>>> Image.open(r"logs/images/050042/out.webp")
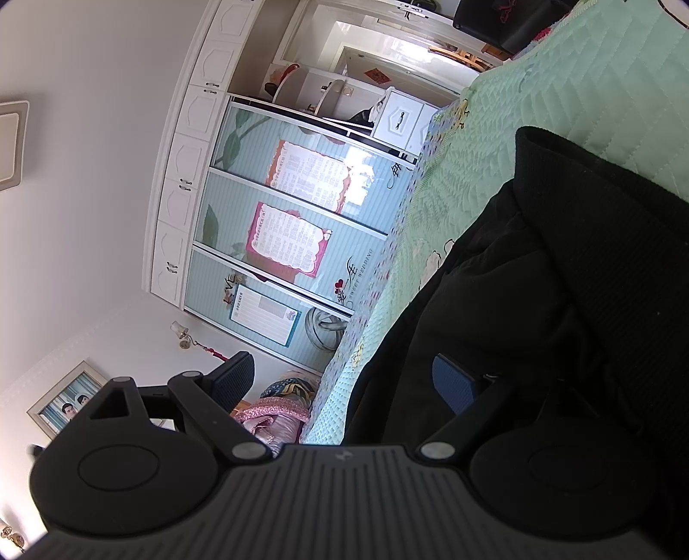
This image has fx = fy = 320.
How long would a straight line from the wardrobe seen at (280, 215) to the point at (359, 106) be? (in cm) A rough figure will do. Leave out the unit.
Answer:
107
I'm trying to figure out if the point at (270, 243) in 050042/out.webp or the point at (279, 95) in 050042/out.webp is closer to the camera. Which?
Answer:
point at (279, 95) in 050042/out.webp
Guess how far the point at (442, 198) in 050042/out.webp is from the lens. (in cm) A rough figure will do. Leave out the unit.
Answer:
46
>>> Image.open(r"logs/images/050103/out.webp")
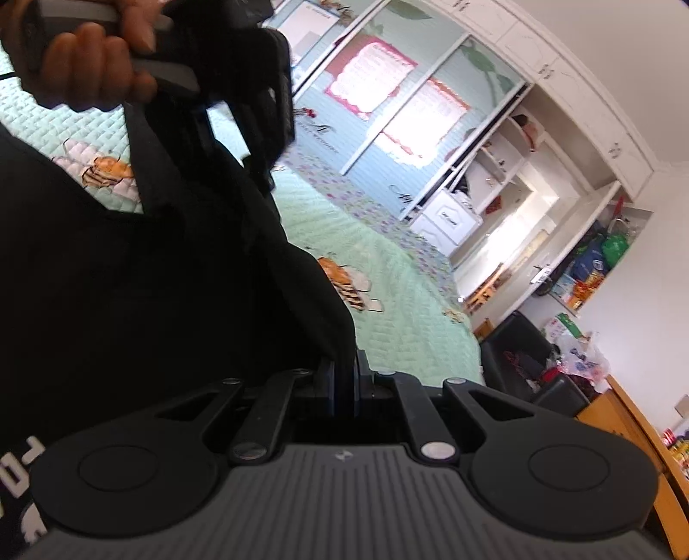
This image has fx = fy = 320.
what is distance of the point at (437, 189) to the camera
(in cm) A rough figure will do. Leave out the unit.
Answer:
224
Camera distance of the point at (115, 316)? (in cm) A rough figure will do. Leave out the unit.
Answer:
16
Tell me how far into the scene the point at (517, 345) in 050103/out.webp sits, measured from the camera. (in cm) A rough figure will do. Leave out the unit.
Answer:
141
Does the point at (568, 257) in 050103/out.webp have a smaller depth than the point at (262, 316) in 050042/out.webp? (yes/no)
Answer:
yes
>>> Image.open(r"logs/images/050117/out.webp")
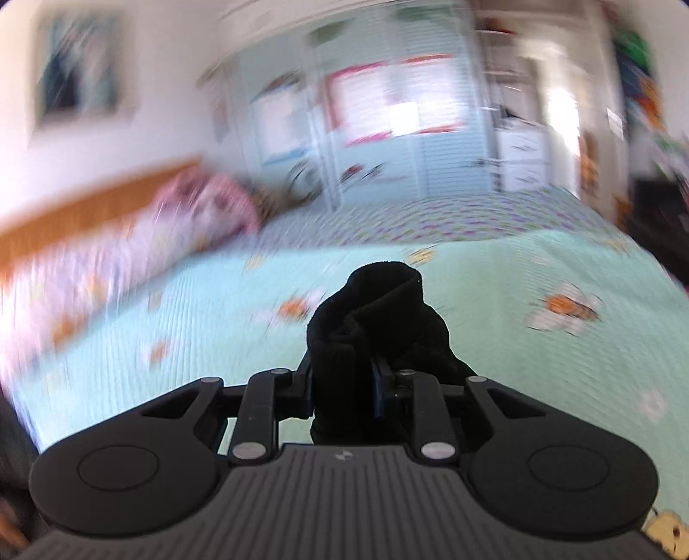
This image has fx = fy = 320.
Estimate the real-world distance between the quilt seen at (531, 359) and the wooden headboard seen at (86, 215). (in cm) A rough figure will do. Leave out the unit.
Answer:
175
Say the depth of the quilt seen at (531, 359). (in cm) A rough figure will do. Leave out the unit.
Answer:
39
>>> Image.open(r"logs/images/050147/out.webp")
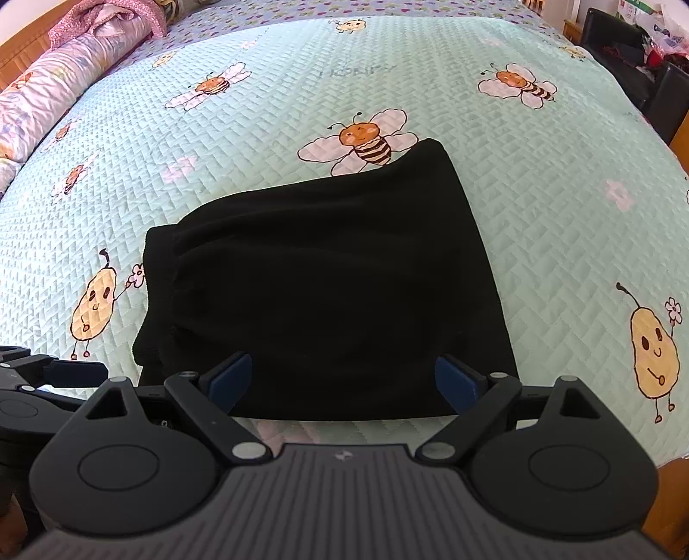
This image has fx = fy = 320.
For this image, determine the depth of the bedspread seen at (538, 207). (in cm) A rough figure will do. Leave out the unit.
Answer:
28
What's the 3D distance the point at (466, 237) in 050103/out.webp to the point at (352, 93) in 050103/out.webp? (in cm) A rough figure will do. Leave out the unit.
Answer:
139
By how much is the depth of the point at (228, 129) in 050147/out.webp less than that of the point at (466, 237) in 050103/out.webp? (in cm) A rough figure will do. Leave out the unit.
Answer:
187
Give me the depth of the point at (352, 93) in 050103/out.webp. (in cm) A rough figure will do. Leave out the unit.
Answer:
215
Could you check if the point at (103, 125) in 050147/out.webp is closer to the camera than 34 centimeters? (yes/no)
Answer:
no
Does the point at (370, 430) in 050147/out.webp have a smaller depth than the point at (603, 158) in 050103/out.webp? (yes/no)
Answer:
yes
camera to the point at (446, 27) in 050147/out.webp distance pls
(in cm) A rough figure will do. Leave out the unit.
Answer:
56
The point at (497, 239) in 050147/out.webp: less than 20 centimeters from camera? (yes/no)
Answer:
no
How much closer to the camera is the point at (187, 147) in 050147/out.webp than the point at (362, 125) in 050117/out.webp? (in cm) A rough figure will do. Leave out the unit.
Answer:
189
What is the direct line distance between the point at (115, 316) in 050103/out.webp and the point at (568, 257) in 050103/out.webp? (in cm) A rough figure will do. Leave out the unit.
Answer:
278
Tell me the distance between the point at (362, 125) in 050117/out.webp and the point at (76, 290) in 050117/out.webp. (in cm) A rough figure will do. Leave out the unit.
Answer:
219
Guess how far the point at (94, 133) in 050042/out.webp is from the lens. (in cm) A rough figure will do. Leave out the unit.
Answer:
150
